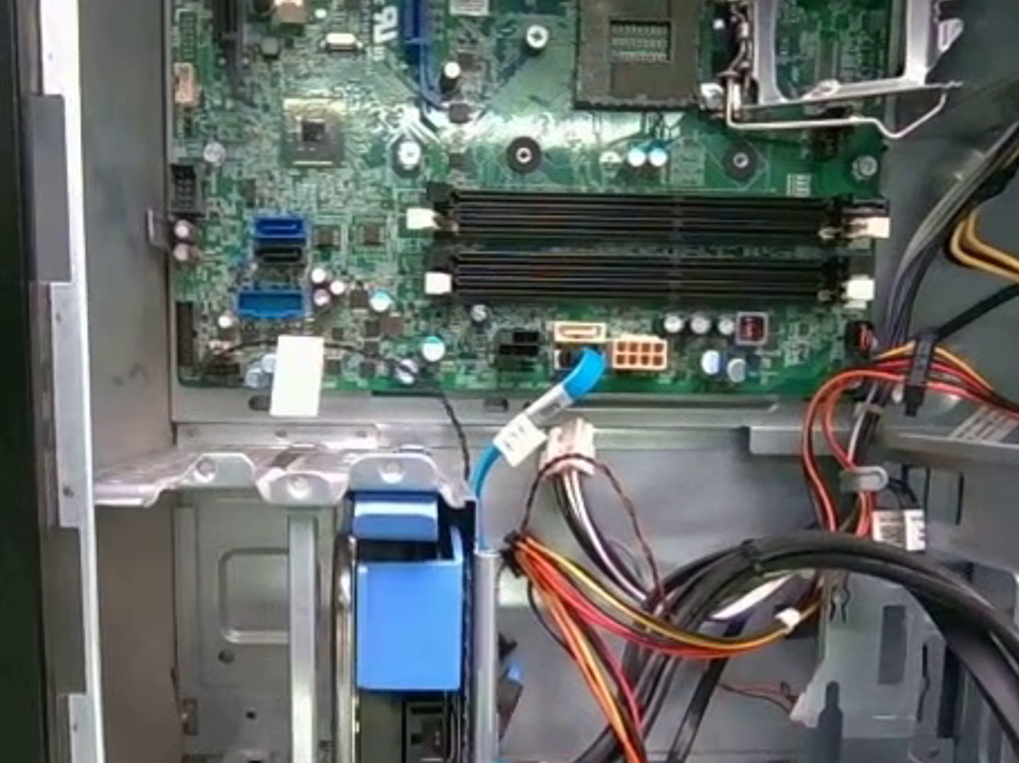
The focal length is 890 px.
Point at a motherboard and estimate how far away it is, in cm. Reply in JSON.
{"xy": [458, 164], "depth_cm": 30.1}
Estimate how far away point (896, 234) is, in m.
0.315
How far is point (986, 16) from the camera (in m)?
0.264
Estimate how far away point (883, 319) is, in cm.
31.4
